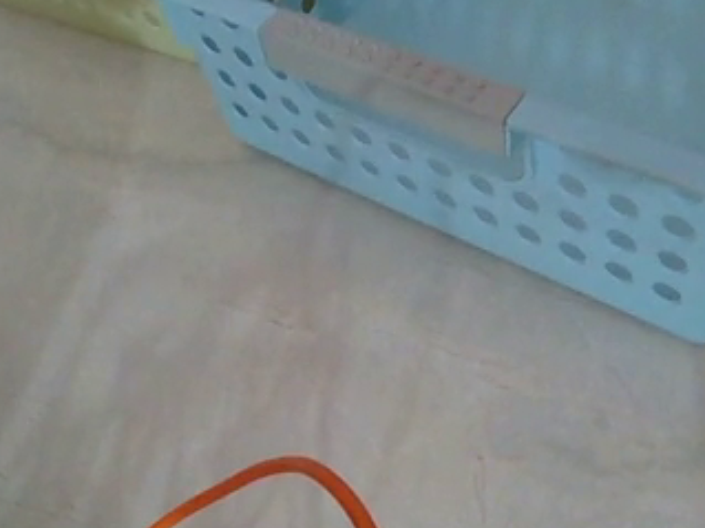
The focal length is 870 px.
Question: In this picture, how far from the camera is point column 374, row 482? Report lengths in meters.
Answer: ~0.245m

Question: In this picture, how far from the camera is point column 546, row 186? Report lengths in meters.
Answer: ~0.229m

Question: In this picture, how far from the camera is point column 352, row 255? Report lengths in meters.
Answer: ~0.297m

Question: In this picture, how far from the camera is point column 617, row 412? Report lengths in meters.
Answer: ~0.244m

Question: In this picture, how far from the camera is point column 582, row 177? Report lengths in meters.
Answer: ~0.215m

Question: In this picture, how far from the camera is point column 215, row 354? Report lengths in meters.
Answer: ~0.282m

